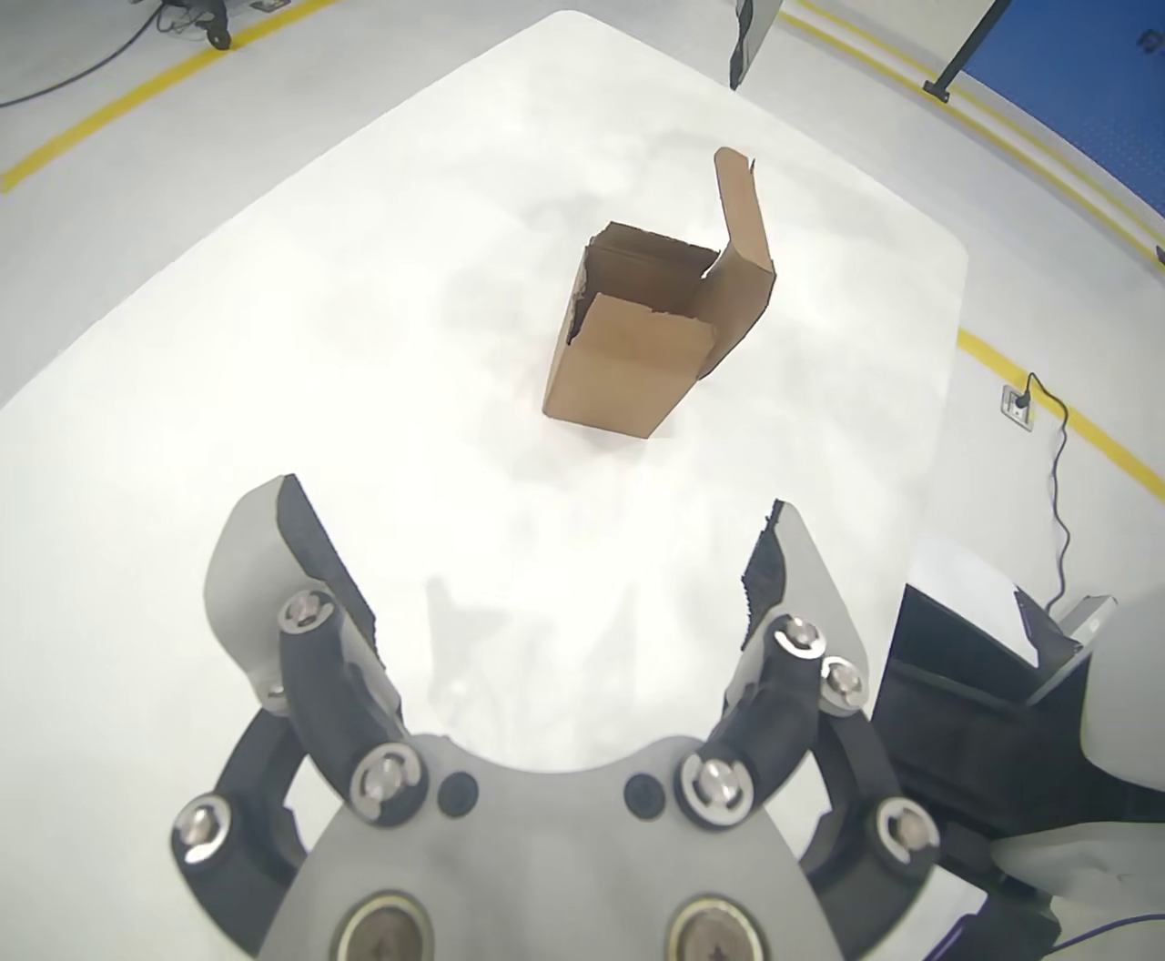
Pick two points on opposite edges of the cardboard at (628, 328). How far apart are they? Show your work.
True span ≈ 17.0 cm
Opposite edges: (546, 413), (756, 197)
Span in the image = √((756 − 546)² + (413 − 197)²) = 301 px
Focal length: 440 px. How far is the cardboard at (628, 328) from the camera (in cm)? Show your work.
Distance from the camera = focal length × true span ÷ span in the image = 440 × 17.0 ÷ 301 = 24.9 cm
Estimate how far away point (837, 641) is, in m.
0.08
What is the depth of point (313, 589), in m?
0.07
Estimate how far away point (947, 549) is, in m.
0.65
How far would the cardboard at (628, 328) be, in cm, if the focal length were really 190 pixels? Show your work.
Distance from the camera = focal length × true span ÷ span in the image = 190 × 17.0 ÷ 301 = 10.7 cm
